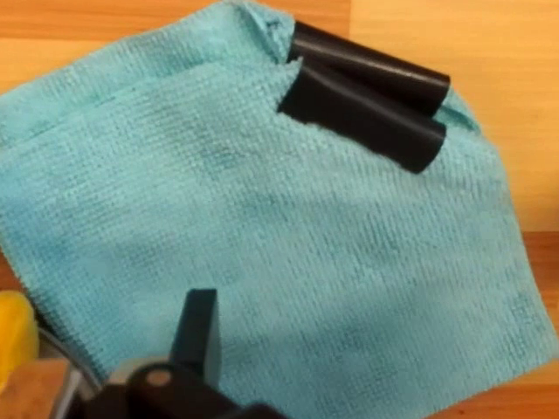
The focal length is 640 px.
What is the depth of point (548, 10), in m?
0.225
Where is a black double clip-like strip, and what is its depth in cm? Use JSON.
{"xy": [366, 93], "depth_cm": 20.6}
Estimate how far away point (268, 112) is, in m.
0.204
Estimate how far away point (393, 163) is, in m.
0.218
